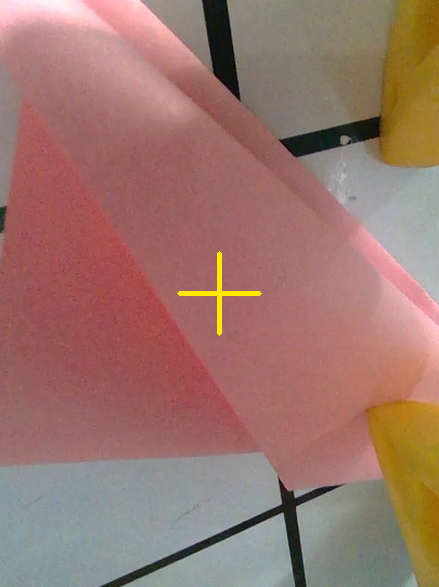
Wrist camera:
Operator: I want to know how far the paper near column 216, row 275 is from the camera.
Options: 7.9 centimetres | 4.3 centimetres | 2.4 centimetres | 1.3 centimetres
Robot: 7.9 centimetres
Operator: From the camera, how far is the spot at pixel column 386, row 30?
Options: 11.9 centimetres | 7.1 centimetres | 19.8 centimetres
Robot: 7.1 centimetres
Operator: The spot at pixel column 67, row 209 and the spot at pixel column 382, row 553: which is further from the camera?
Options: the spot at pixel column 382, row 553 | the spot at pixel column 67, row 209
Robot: the spot at pixel column 382, row 553
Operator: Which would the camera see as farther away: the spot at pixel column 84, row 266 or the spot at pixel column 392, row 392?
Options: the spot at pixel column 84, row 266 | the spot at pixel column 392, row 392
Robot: the spot at pixel column 392, row 392
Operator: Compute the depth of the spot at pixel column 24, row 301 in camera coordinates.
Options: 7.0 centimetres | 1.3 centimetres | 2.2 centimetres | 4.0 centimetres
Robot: 7.0 centimetres
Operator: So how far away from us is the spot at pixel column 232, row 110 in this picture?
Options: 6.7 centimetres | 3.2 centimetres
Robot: 6.7 centimetres
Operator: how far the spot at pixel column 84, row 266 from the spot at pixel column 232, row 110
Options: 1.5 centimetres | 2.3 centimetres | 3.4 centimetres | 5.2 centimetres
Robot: 3.4 centimetres
